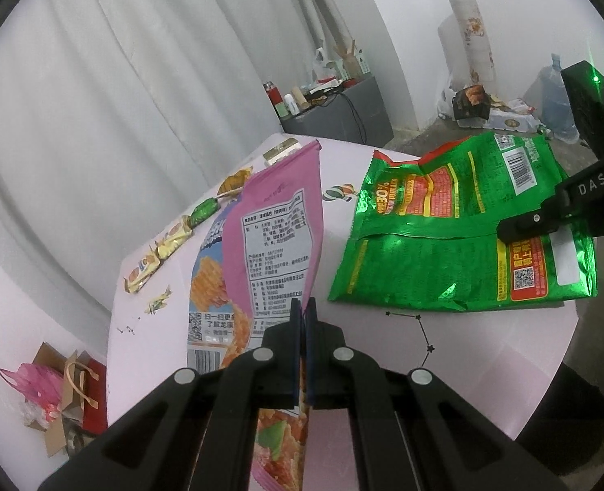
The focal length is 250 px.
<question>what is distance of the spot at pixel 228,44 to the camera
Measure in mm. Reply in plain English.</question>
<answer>In this image, the depth of the spot at pixel 228,44 is roughly 768 millimeters.</answer>
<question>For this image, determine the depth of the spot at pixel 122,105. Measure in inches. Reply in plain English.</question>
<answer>The spot at pixel 122,105 sits 25.8 inches from the camera.</answer>
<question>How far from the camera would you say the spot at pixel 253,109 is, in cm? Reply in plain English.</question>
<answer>The range from the camera to the spot at pixel 253,109 is 96.7 centimeters.</answer>
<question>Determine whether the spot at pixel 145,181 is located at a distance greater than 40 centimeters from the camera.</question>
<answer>yes</answer>
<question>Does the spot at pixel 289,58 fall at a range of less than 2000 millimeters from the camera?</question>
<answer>yes</answer>
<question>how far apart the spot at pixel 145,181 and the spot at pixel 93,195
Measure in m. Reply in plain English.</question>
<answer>The direct distance between the spot at pixel 145,181 and the spot at pixel 93,195 works out to 0.234 meters.</answer>
